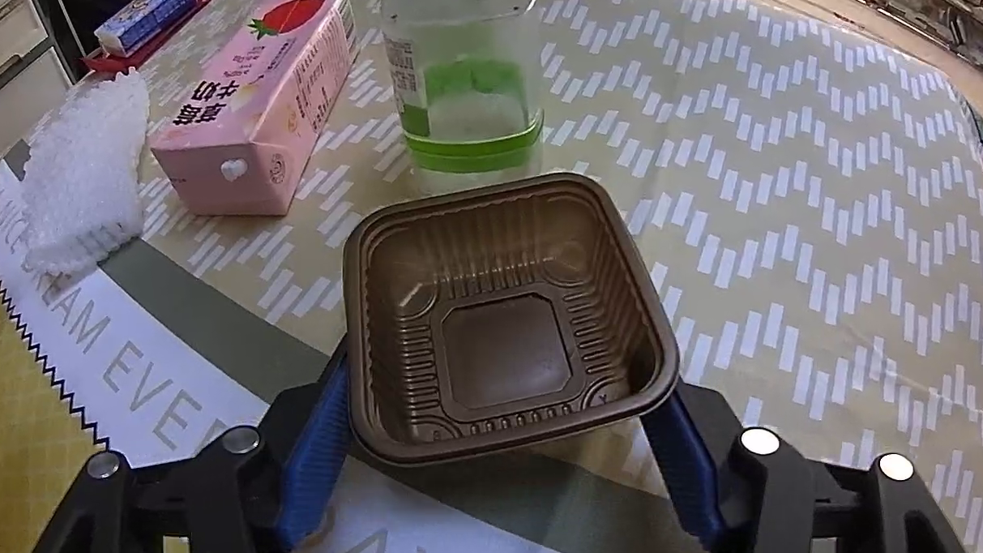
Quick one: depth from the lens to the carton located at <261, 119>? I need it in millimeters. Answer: 156 mm
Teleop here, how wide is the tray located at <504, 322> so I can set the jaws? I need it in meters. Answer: 0.068 m
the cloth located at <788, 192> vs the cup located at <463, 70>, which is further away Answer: the cloth
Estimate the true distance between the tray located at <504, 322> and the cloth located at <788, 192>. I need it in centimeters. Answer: 12.5 cm
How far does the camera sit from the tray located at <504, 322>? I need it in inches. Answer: 4.9 in
